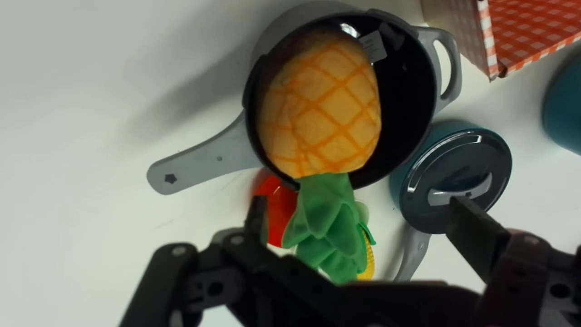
Operator: How much distance separates the camera from the surface at (59, 223)?
Robot: 28.1 centimeters
Operator: Need depth of the surface at (459, 267) from the camera.
Robot: 41.4 centimeters
Operator: Please compare the surface at (406, 203) and the surface at (338, 196) and say which is nearer to the camera.
Robot: the surface at (338, 196)
Operator: If you stretched a string from the surface at (88, 209) straight to the surface at (406, 203), how long would it be?
Robot: 27.7 centimeters
Operator: is the surface at (540, 225) nearer to camera compared to the surface at (88, 209)
(yes/no)
Robot: no
Operator: Find the distance between the surface at (472, 90) and the camera.
Robot: 30.5 centimeters
Operator: how far is it the surface at (338, 196) to the surface at (472, 90)
Robot: 19.4 centimeters
